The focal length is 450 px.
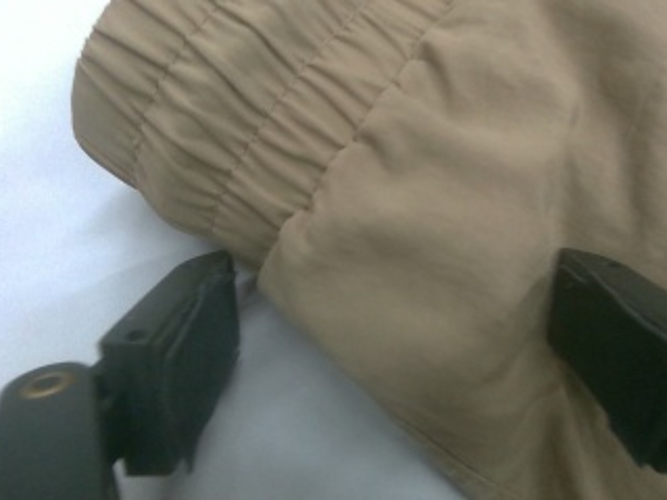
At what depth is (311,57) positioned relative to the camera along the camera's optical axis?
8.2 centimetres

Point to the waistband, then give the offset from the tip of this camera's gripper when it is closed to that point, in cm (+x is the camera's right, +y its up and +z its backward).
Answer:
[253,126], offset (-2.8, 2.9, 3.3)

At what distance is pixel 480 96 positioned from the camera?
8.7 cm

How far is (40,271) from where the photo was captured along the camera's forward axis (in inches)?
4.17

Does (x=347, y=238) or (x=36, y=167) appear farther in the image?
(x=36, y=167)

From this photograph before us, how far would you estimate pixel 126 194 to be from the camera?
0.12 metres

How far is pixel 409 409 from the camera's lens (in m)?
0.08

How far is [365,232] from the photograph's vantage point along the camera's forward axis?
0.08 metres

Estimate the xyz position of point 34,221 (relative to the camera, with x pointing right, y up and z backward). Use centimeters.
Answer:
(-7.2, 0.7, -11.1)

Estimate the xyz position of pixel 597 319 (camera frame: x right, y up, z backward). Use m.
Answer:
(0.046, -0.012, -0.077)

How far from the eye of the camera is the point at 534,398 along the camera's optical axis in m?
0.09

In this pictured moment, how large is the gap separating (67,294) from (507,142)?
0.10m

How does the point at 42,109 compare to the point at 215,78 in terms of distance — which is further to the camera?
the point at 42,109

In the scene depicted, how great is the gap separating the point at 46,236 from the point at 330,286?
0.07m

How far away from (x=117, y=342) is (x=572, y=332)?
0.08 metres

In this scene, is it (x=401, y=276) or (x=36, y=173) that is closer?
(x=401, y=276)

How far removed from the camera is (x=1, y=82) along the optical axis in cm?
12.8

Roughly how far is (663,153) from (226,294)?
0.354ft
